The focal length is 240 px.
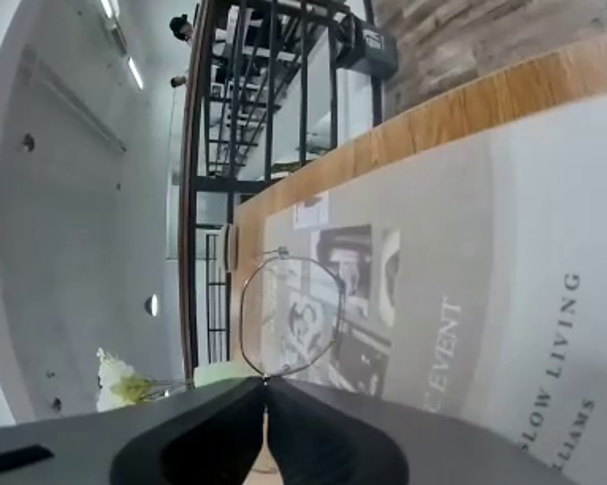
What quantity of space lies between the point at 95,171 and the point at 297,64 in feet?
15.682

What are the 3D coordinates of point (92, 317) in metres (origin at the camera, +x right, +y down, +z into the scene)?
(-4.484, 1.567, 3.780)

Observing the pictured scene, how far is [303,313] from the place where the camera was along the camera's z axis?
160 millimetres

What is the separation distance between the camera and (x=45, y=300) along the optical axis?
7.667 ft

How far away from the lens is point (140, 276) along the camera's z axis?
5.674 metres

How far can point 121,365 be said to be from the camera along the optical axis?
0.912ft

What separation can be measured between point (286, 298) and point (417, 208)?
13.5 centimetres

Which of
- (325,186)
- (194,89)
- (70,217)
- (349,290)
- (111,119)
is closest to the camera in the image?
(349,290)

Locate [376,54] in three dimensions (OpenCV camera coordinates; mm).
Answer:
(384, -922, 1036)

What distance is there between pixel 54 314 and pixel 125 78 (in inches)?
223.74

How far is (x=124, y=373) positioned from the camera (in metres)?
0.274

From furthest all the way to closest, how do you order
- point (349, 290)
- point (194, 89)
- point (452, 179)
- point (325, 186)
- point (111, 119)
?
1. point (111, 119)
2. point (194, 89)
3. point (325, 186)
4. point (349, 290)
5. point (452, 179)

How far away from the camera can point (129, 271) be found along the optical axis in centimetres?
546.9

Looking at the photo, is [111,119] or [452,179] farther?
[111,119]

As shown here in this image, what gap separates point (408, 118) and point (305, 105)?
4.171 feet

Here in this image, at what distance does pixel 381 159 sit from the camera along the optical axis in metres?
0.148

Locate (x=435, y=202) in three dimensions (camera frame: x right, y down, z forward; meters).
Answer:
(0.049, -0.015, 0.086)

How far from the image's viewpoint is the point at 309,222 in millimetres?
156

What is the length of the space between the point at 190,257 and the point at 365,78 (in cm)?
138.2

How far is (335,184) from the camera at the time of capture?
203 mm

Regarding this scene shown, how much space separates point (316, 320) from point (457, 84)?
1172 millimetres

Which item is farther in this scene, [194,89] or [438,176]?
[194,89]

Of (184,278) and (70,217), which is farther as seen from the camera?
(70,217)
